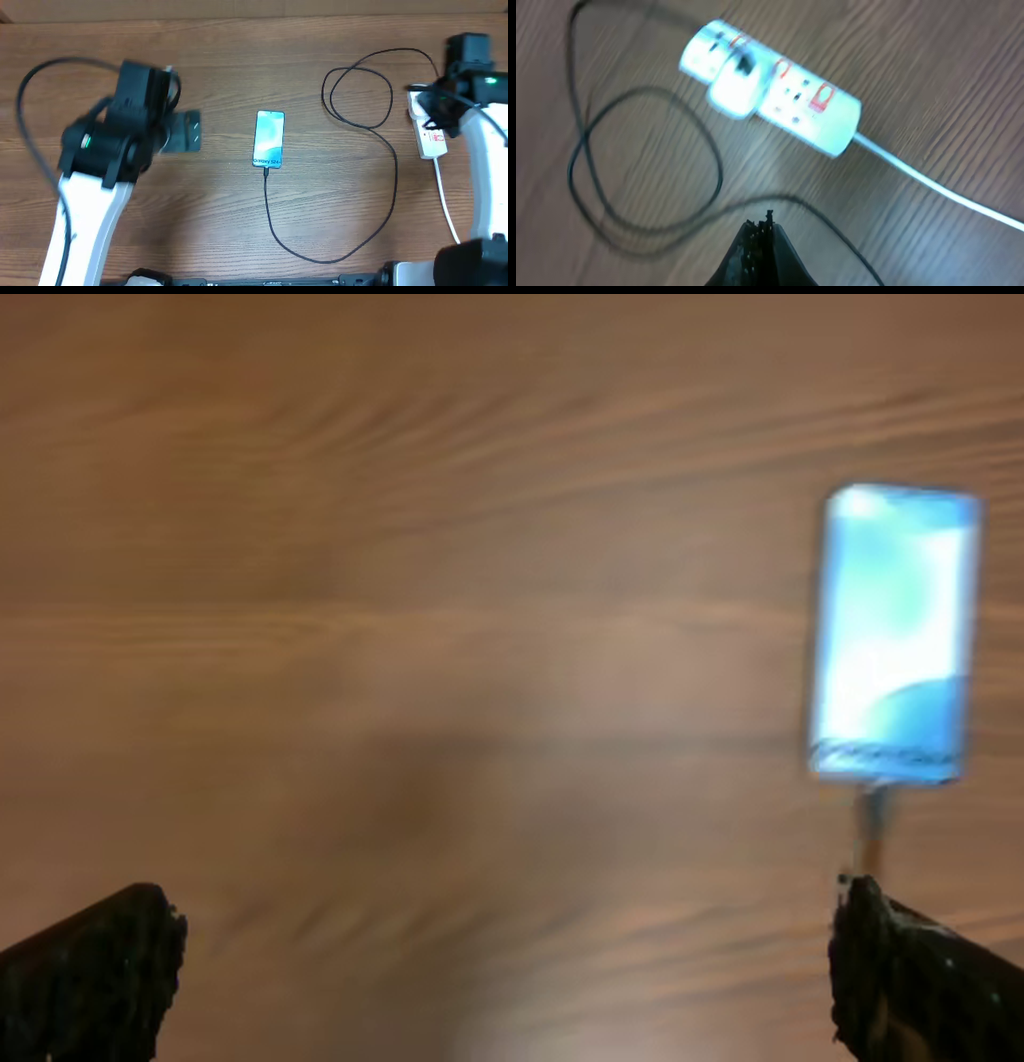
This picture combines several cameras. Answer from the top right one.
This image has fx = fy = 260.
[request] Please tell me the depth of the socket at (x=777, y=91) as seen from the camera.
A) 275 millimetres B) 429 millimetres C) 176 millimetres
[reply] A
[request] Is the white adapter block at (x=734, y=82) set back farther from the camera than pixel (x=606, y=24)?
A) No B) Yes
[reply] A
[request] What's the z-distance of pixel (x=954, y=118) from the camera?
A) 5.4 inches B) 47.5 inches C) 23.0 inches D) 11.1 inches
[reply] D
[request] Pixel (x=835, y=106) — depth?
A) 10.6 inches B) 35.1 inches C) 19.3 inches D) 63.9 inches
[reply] A
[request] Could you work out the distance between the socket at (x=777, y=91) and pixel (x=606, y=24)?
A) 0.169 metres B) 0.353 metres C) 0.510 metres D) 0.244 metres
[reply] D
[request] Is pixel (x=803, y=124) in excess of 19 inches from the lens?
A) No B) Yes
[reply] A
